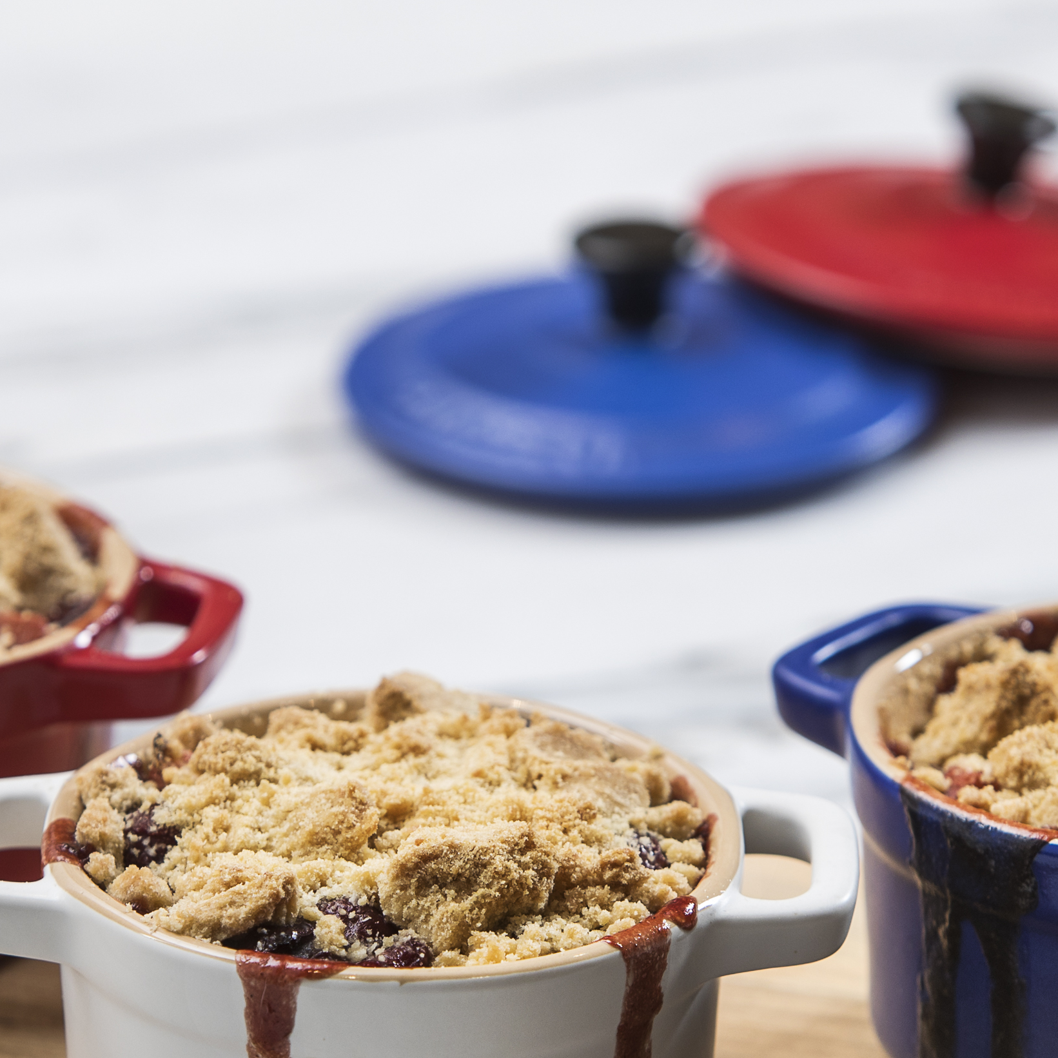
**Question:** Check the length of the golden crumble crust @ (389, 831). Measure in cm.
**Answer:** It's about 9.4 cm long.

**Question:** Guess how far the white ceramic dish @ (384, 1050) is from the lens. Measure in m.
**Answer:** Depth: 0.546 m.

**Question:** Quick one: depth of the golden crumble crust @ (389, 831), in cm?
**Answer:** Roughly 57.5 cm.

